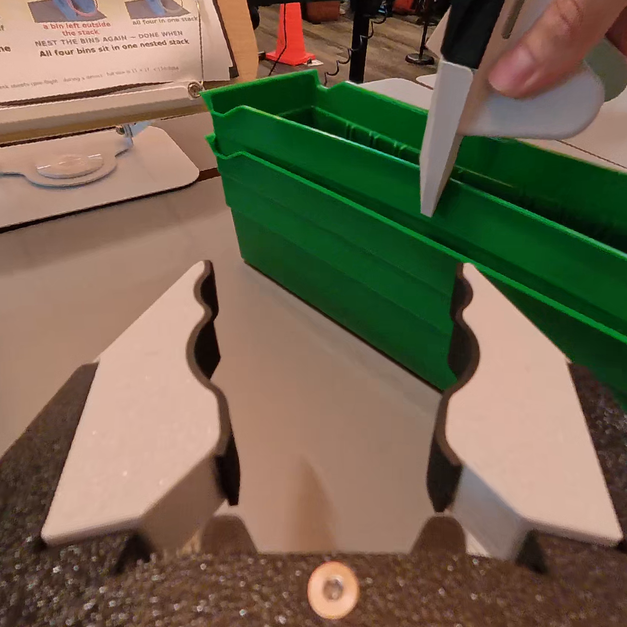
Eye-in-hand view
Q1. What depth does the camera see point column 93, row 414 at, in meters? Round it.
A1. 0.08 meters

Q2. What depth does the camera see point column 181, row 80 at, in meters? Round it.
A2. 0.34 meters

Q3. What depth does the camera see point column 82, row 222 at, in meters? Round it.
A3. 0.39 meters

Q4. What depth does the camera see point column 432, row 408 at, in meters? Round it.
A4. 0.26 meters

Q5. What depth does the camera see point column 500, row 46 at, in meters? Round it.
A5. 0.15 meters

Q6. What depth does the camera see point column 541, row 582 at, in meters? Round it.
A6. 0.05 meters

